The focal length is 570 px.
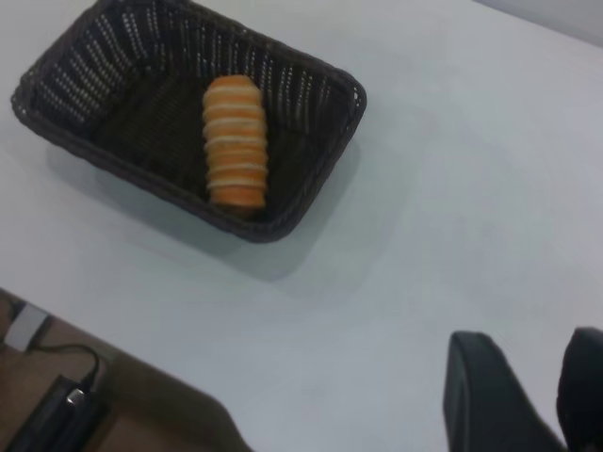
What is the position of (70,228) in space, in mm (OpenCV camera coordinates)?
(-227, -3, 578)

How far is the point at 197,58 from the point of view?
61.8 cm

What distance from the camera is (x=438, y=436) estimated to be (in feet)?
1.64

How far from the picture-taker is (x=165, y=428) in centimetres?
134.6

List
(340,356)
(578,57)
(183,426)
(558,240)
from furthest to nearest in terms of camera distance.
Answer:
(183,426) > (578,57) > (558,240) > (340,356)

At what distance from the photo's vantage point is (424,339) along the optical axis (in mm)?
537

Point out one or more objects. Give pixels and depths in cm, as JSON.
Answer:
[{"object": "bread", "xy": [236, 141], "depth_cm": 55.4}, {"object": "basket", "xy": [353, 104], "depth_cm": 52.8}]

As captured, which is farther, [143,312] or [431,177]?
[431,177]

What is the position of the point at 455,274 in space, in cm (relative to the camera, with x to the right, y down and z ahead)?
(15.6, 4.3, 56.6)

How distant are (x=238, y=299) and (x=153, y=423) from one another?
3.060 feet

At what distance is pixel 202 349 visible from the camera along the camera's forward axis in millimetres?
529

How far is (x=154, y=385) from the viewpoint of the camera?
4.552 feet

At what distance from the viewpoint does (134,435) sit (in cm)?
134.1

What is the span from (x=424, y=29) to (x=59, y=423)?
1137 mm

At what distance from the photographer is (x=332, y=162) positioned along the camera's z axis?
20.02 inches

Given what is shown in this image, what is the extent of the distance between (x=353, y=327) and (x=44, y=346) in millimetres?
1132

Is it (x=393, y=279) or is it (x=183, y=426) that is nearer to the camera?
(x=393, y=279)

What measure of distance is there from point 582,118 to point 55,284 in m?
0.59
